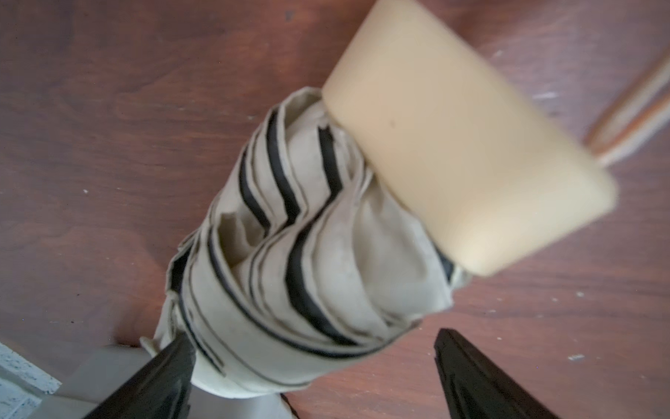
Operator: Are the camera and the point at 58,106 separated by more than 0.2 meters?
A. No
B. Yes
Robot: A.
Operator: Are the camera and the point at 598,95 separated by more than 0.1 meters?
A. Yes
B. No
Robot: B.
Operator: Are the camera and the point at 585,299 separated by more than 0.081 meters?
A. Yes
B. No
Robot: A.
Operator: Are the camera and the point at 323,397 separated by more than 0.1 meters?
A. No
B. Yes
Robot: B.
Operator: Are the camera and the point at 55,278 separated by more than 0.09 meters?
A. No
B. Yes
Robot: B.
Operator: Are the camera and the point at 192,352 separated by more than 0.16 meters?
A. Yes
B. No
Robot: B.
